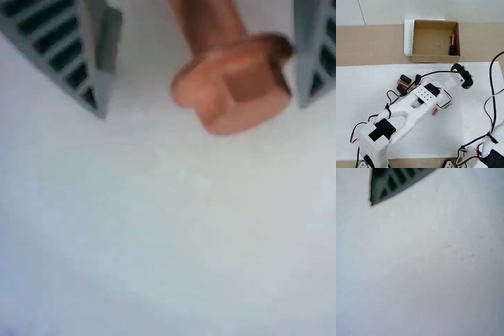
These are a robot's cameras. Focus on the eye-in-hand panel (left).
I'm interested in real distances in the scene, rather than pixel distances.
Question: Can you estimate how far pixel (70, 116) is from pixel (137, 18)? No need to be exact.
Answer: 0.04 meters

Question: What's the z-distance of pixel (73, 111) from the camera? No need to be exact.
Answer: 0.12 meters

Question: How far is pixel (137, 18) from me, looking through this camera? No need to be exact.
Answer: 0.11 meters

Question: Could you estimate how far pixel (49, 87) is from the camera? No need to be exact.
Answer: 0.12 meters

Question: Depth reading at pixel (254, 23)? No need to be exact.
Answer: 0.11 meters

